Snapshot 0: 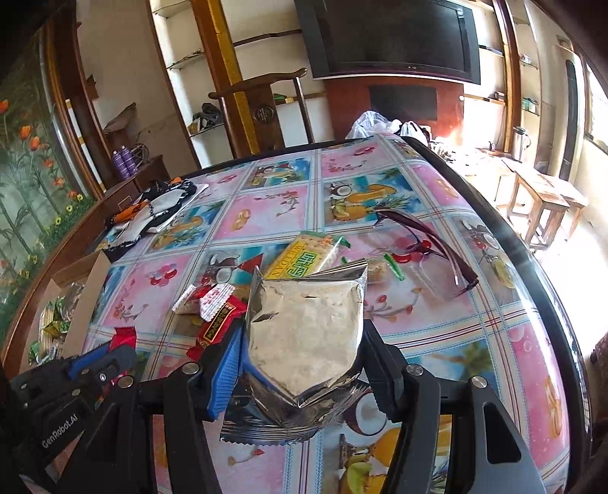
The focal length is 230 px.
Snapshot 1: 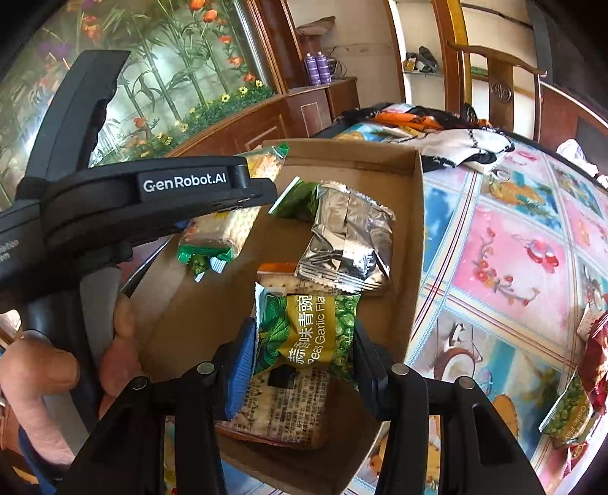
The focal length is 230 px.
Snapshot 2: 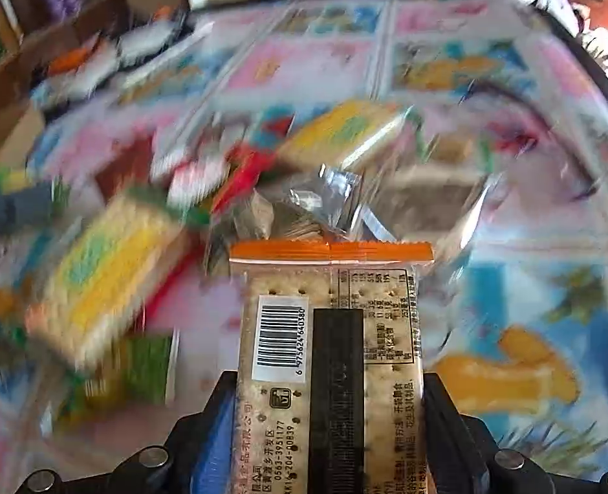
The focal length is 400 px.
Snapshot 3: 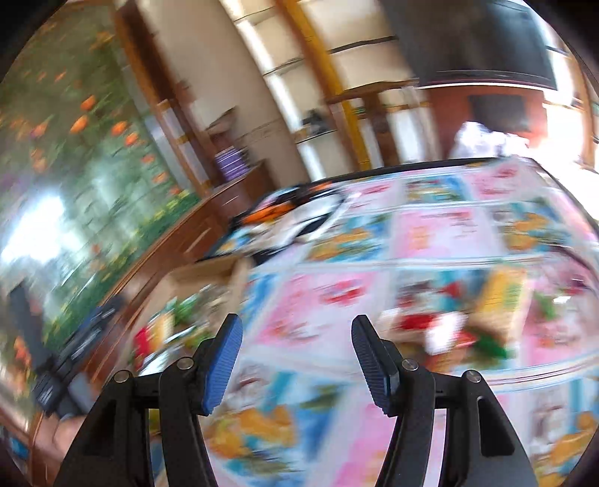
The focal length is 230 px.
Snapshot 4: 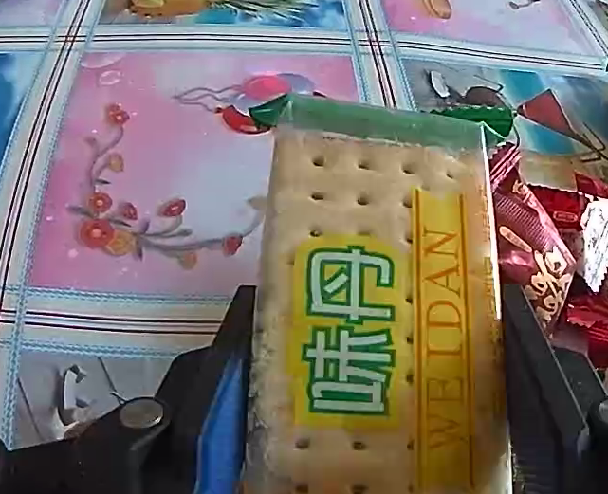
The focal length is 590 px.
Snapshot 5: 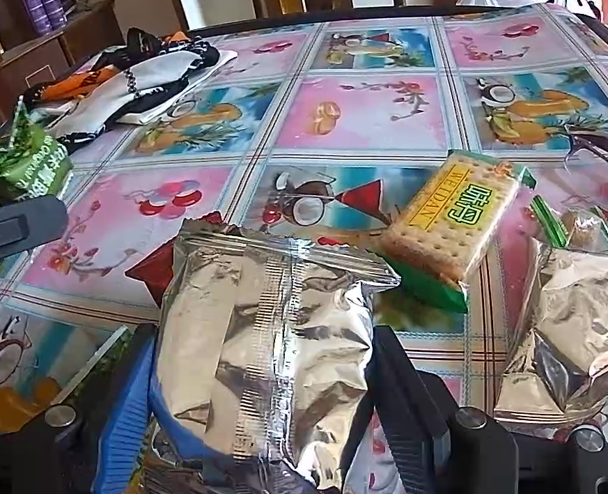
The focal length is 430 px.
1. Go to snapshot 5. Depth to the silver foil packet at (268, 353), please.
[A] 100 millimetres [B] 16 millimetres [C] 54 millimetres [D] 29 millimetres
[A]
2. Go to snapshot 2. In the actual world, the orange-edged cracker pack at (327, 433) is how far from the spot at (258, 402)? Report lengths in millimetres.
21 millimetres.
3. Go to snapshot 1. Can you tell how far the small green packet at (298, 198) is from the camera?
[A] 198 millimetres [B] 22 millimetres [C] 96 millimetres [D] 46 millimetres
[A]
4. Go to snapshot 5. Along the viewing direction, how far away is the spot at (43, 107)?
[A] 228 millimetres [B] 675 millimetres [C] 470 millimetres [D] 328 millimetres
[C]
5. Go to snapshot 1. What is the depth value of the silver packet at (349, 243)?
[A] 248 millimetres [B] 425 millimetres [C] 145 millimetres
[C]
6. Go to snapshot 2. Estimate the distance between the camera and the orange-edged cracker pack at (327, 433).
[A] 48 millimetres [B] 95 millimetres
[B]
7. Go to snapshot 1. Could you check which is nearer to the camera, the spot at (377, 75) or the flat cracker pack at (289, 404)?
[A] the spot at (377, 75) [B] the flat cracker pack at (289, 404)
[B]
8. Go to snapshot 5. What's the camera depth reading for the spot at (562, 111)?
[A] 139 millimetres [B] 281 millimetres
[B]
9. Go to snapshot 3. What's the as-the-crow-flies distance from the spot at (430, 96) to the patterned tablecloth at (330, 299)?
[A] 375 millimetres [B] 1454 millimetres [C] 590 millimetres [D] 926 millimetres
[B]
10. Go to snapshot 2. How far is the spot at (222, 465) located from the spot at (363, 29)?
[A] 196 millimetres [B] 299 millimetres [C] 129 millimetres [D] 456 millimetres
[D]
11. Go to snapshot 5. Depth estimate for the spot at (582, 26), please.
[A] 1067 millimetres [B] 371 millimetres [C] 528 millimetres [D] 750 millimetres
[B]
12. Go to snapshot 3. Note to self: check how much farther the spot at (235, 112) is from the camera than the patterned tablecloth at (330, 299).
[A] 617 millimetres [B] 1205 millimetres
[B]
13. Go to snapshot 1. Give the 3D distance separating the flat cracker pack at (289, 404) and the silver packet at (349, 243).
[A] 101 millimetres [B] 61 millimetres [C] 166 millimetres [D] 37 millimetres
[A]
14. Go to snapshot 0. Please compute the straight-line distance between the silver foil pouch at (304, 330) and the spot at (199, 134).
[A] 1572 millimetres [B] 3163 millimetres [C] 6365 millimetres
[A]
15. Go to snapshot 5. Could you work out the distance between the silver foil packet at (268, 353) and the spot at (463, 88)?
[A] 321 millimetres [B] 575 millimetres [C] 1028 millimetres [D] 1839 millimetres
[A]
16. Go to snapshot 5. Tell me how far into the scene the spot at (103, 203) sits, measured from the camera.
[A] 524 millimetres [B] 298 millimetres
[B]
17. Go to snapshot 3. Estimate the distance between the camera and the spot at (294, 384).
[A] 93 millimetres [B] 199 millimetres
[B]
